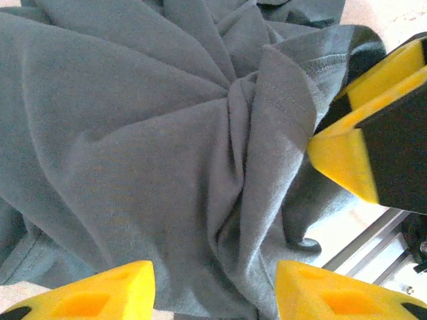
Input: Can you see if the bunched inside-out t-shirt at (130, 137) is left of the fingertips? (yes/no)
Output: Yes.
Input: Forward gap along the gripper's pointing direction between gripper tips and the bunched inside-out t-shirt at (130, 137) (m)? Tell me briefly.
Output: 0.059 m along the approach axis.
